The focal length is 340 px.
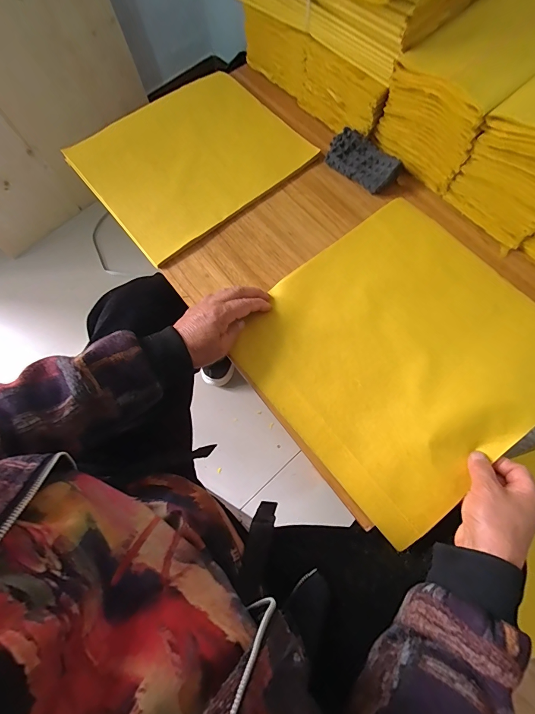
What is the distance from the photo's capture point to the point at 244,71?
2.009ft

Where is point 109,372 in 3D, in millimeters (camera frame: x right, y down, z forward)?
(-155, 15, 338)

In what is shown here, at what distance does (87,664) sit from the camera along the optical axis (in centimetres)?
17.5

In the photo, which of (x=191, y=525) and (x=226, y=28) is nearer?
(x=191, y=525)

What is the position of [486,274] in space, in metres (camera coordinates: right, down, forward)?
(0.277, -0.104, 0.434)

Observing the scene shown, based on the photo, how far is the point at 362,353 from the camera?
1.358 ft

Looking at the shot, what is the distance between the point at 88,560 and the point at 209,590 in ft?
0.31

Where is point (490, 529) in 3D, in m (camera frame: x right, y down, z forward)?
(0.194, 0.150, 0.298)

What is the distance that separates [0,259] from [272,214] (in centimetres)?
94.5

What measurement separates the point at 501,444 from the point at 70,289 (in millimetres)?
1098

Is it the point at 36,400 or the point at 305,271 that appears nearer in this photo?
the point at 36,400

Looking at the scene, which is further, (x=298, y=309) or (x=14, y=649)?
(x=298, y=309)

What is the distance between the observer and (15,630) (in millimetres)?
154

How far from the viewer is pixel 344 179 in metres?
0.51

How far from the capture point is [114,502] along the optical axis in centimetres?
27.3

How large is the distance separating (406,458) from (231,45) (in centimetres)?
139.9

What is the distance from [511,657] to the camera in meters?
0.24

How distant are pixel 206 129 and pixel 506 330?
0.52 m

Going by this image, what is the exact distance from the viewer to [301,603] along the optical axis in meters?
0.36

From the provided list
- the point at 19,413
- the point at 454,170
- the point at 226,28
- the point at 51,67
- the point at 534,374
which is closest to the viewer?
the point at 19,413

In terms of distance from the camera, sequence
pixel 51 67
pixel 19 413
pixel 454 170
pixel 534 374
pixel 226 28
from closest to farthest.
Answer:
1. pixel 19 413
2. pixel 534 374
3. pixel 454 170
4. pixel 51 67
5. pixel 226 28

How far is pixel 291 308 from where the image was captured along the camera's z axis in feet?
1.44

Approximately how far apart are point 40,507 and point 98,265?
2.988 feet
